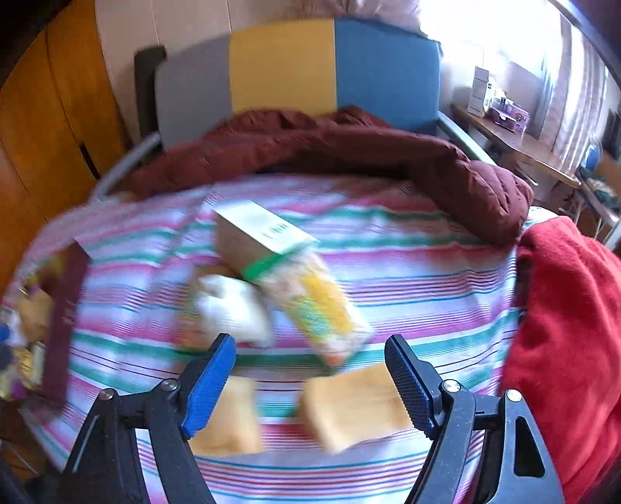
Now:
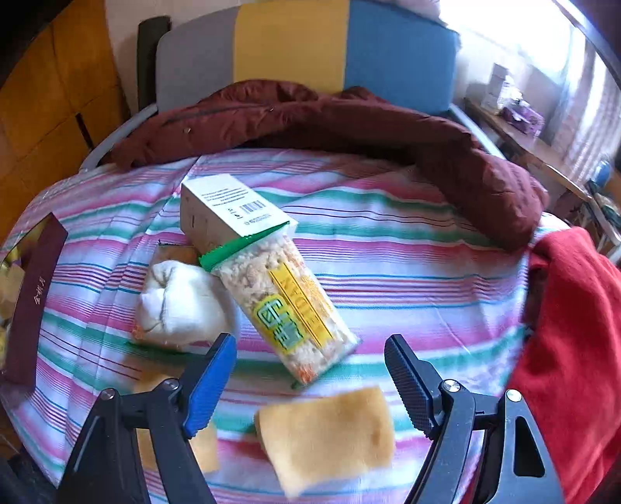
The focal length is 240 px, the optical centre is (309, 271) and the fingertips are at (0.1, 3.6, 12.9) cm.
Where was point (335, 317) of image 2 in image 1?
[353, 313]
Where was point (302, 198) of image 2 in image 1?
[314, 218]
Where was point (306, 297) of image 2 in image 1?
[330, 297]
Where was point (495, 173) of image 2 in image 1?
[479, 180]
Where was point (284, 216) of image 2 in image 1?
[305, 234]
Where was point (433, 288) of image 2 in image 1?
[433, 285]
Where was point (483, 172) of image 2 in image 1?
[468, 181]
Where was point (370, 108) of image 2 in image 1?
[367, 134]
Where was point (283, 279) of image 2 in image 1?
[312, 284]
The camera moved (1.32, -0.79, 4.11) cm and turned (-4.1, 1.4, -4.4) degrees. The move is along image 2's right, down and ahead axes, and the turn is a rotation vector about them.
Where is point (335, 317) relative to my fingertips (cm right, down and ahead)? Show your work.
Match in image 1: (353, 313)
Lens distortion: too large to triangulate
Depth ≈ 15.6 cm
Right of the camera = (x - centre x) * depth / focal length = (335 - 309) * 15.6 / 240 = 1.7 cm
Down from the camera = (y - centre y) * depth / focal length = (317 - 271) * 15.6 / 240 = 3.0 cm
Offset = (right, down, depth) - fingertips = (1.7, 3.0, 15.6) - (0.1, 3.6, 12.9) = (1.6, -0.6, 2.7) cm
Between the fingers? no
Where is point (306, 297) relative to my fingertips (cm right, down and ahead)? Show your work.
Match in image 1: (330, 297)
Lens distortion: small
Without the rotation = (330, 297) rotated by (4.1, -1.4, 4.4) degrees = (323, 281)
Parallax in x = 323 - 306 = 17 px
Pixels from centre = 323 - 309 = 14 px
Depth = (focal length * move right - pixels from centre * move ahead) / parallax = (240 * 1.32 - 14 * 4.11) / 17 = (316.8 - 57.54) / 17 = 259.26 / 17 = 15.3 cm
Right of the camera = (x - centre x) * depth / focal length = (306 - 309) * 15.3 / 240 = -0.2 cm
Down from the camera = (y - centre y) * depth / focal length = (297 - 271) * 15.3 / 240 = 1.7 cm
Offset = (right, down, depth) - fingertips = (-0.2, 1.7, 15.3) - (0.1, 3.6, 12.9) = (-0.3, -1.9, 2.4) cm
Between the fingers? no
